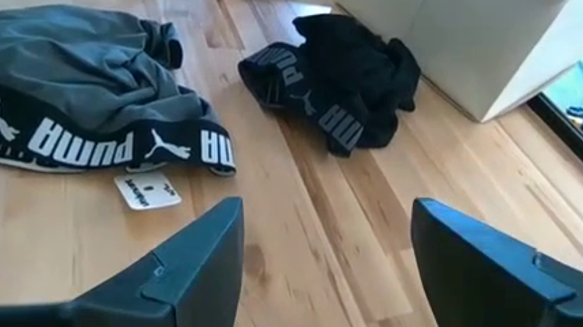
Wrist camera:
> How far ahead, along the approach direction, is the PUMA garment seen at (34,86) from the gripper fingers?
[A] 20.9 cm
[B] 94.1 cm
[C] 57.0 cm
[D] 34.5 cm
A
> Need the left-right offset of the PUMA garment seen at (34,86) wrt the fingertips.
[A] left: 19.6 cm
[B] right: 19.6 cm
A
